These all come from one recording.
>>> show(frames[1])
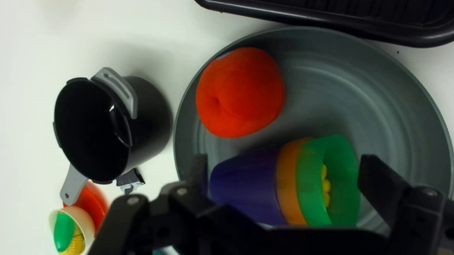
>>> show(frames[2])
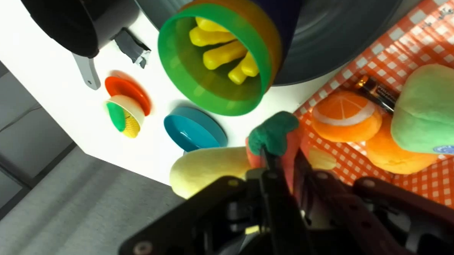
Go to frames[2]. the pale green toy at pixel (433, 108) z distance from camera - 0.178 meters
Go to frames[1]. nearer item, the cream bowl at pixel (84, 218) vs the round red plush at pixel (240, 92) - the round red plush
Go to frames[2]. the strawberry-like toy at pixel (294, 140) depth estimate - 0.161 meters
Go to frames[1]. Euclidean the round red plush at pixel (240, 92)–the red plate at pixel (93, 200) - 0.351 meters
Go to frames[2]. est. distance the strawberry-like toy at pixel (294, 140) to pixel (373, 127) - 0.107 meters
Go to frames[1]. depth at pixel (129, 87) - 0.277 meters
